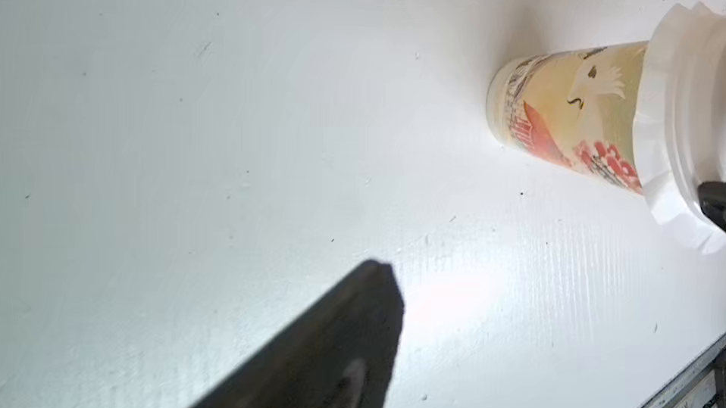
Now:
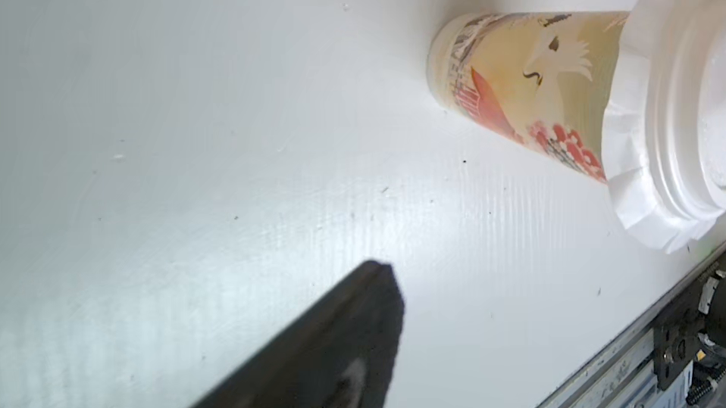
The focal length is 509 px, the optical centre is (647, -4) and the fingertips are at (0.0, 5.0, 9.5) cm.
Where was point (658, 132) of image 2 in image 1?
[678, 136]
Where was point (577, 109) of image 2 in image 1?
[613, 125]
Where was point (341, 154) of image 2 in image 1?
[416, 185]
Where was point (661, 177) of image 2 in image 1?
[687, 179]
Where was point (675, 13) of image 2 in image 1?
[688, 35]
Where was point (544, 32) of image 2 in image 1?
[584, 63]
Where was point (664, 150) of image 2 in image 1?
[685, 152]
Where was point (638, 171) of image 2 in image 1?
[667, 174]
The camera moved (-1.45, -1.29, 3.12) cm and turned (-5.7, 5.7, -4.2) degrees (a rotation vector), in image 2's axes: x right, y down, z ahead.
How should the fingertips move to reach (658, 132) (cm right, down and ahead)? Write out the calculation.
In image 1: (678, 136)
Lens distortion: small
With the camera's turn undone = (678, 136) rotated by (5.7, -5.7, 4.2) degrees = (619, 83)
Disparity in y = 83 - 132 = -49 px
Pixels from centre = 83 - (-4) = 87 px
Depth = (focal length * move down - pixels from centre * move ahead) / disparity = (509 * (-1.29) - 87 * 3.12) / (-49) = (-656.61 - 271.44) / (-49) = -928.05 / (-49) = 18.9 cm
Right of the camera ≈ 0.4 cm
Down from the camera ≈ 4.7 cm
Offset = (right, down, depth) - fingertips = (0.4, 4.7, 18.9) - (0.0, 5.0, 9.5) = (0.4, -0.3, 9.4) cm
Between the fingers? no
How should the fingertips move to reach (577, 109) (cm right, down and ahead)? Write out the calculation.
In image 1: (613, 125)
Lens distortion: small, but non-square pixels can throw off triangulation
Depth ≈ 21.1 cm
Right of the camera ≈ -2.9 cm
Down from the camera ≈ 4.4 cm
Offset = (right, down, depth) - fingertips = (-2.9, 4.4, 21.1) - (0.0, 5.0, 9.5) = (-2.9, -0.6, 11.6) cm
Between the fingers? no
